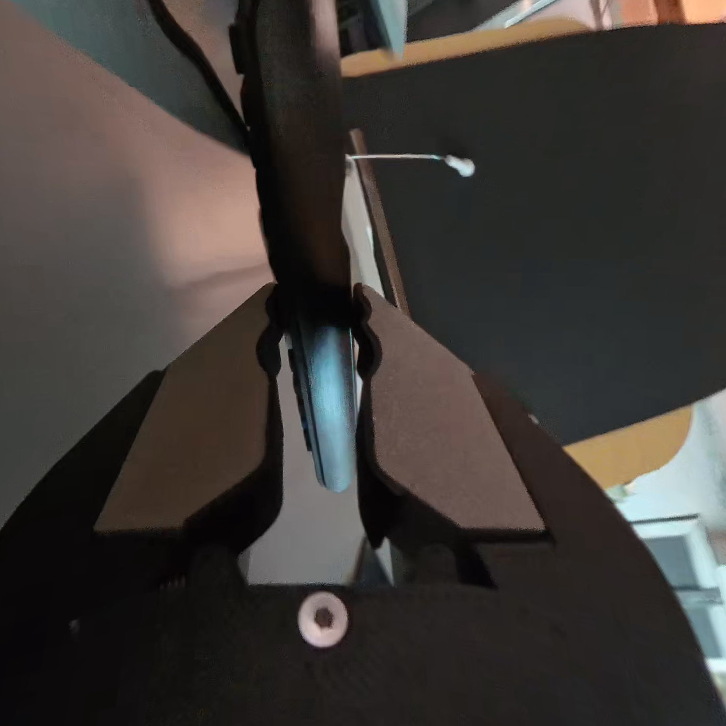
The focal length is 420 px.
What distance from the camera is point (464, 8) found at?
24.89 inches

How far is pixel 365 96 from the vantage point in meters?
0.267

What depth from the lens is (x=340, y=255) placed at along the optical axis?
4.25 inches

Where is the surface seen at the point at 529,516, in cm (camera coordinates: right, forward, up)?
(2.5, 7.1, -2.3)

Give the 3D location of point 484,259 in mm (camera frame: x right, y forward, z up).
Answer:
(82, 298, 75)

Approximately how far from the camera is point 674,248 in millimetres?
344

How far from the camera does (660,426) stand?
0.347m

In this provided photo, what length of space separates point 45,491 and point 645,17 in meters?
6.151

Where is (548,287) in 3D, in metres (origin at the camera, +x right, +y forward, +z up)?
(0.130, 0.313, 0.057)

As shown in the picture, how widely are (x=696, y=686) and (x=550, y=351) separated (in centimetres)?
28.3

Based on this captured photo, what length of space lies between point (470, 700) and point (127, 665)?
1.44 inches

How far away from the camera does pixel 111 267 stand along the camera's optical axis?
187 millimetres

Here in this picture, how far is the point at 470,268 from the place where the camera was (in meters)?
0.296

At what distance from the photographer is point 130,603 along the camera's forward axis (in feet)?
0.168

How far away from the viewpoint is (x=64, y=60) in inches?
6.98
